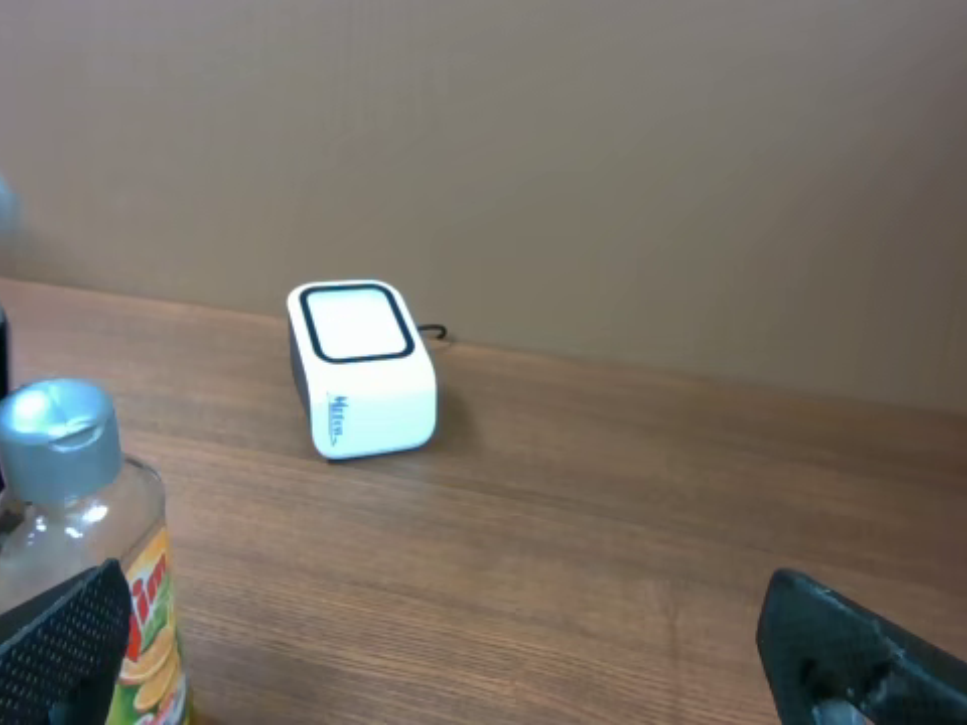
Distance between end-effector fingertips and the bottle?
5.4 inches
